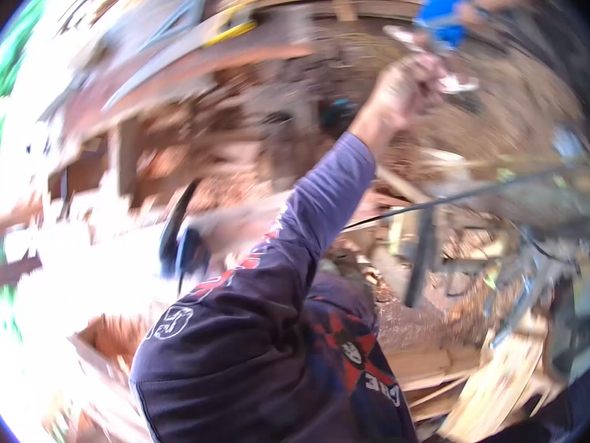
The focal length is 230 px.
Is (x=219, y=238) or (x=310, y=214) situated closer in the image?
(x=310, y=214)

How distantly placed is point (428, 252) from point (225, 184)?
1.25m

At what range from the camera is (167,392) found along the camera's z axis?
0.10 meters

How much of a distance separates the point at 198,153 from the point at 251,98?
0.43 meters

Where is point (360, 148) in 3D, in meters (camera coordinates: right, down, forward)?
(0.094, -0.105, 0.303)

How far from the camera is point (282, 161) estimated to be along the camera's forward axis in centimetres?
94.9

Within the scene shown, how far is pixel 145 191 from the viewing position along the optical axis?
1.31m

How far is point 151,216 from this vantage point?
0.76 metres

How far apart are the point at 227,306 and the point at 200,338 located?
0.139 feet

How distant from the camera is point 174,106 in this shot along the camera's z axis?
3.716 ft

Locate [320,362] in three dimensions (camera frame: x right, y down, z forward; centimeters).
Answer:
(2.6, 14.5, 19.9)

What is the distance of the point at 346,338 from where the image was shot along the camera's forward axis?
13.79 inches

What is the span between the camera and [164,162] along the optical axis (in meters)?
1.26

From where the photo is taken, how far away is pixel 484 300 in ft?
4.44

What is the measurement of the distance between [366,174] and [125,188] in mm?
920

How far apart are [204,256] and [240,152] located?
62.0 centimetres

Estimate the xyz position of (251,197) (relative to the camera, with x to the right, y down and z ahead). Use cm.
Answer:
(-27.3, -15.4, 141.0)

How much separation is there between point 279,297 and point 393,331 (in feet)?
5.38

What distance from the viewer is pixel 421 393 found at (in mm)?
1082
